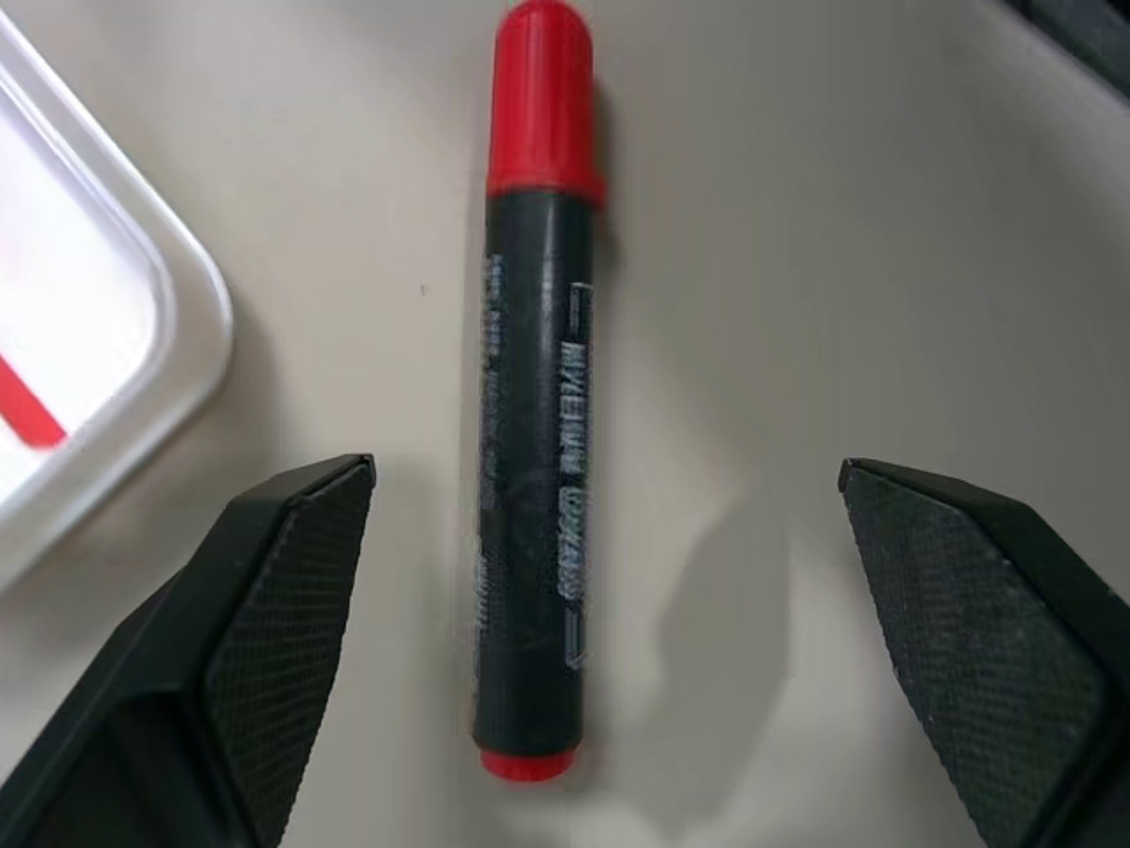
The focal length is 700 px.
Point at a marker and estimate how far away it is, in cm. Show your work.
Pixel: (534, 407)
Edges: (480, 388), (589, 393)
Size in pixels = √((589 - 480)² + (393 - 388)²) = 109 px
Physical size ≈ 1.7 cm
Depth = focal length × physical size / size in pixels = 700 × 1.7 / 109 = 10.9 cm
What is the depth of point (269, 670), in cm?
6.6
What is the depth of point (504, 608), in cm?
10.6
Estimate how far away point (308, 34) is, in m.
0.122
